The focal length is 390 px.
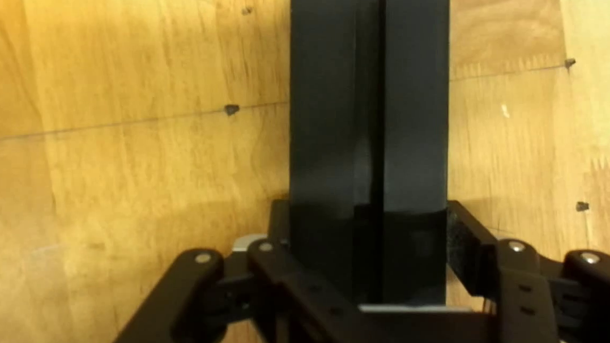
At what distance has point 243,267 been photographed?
119 mm

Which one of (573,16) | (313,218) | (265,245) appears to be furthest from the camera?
(573,16)

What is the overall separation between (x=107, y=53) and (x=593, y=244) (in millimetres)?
228

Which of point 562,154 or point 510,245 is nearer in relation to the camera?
point 510,245

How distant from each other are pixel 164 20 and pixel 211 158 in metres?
0.061

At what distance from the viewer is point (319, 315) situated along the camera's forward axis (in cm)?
8.5

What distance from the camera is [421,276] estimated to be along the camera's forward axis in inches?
6.03

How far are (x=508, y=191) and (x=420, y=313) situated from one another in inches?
4.14

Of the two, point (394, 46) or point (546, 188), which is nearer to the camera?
point (394, 46)

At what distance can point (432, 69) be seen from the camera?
0.494 feet

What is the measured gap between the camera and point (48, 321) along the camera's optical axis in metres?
0.161

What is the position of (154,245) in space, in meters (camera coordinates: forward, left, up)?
(0.164, 0.064, -0.031)

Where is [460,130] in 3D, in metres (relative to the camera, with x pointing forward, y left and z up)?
(0.174, -0.068, 0.018)

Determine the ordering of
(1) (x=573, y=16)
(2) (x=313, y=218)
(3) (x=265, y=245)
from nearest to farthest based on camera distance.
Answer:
(3) (x=265, y=245)
(2) (x=313, y=218)
(1) (x=573, y=16)

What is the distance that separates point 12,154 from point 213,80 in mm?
88

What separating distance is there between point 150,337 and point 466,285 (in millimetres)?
106

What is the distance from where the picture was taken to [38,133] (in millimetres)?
158

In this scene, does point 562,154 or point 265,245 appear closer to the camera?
point 265,245

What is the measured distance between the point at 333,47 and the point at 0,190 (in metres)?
0.147

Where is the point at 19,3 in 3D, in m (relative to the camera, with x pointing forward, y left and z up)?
(0.157, 0.117, 0.069)

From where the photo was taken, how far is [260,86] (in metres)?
0.166

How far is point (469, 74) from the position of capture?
173 mm

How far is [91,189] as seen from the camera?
6.34 inches
